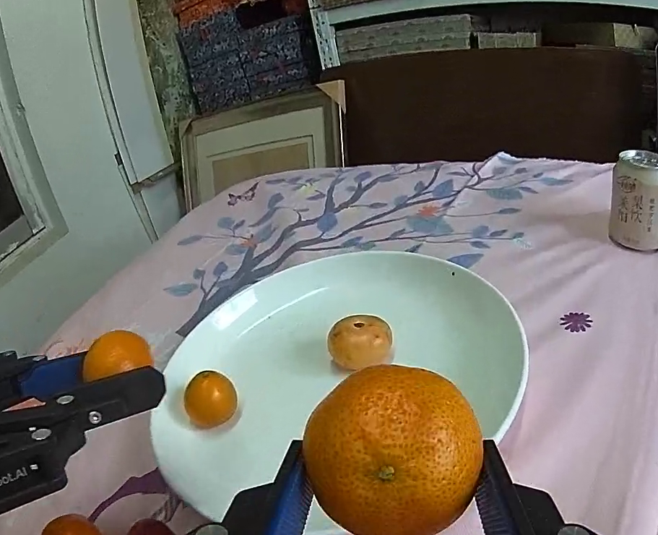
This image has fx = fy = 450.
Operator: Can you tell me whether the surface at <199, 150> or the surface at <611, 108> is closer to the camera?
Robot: surface at <611, 108>
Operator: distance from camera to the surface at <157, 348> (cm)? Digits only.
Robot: 40.7
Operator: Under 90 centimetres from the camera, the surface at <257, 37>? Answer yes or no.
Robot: No
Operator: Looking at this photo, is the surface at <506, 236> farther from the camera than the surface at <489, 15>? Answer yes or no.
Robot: No
